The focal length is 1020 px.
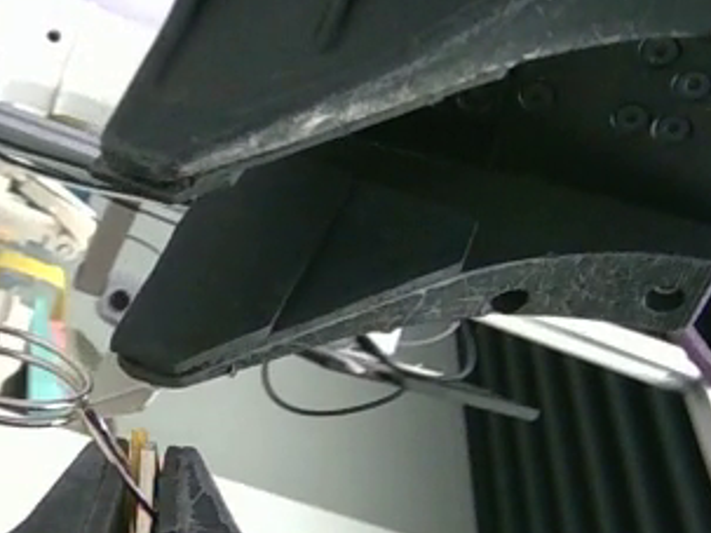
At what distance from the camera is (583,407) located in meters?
3.732

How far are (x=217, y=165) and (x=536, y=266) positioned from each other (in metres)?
0.084

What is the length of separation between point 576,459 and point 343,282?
3655 mm

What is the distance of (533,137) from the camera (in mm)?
213

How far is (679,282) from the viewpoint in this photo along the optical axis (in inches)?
8.59

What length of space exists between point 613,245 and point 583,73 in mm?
33

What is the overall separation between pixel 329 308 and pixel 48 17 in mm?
393

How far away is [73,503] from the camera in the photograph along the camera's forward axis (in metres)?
0.109

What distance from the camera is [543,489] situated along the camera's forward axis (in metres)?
3.808

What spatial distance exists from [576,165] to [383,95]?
74 millimetres

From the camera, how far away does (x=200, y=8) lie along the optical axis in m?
0.157

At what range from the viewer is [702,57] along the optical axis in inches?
7.79

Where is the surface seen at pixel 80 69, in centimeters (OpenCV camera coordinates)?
(-14.4, -10.3, 52.3)

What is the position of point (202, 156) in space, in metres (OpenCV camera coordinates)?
(-0.021, -0.015, 0.140)

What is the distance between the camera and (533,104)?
0.209 meters

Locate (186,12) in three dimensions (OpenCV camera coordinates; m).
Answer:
(-0.026, -0.038, 0.153)

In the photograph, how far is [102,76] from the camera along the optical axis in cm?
52.7
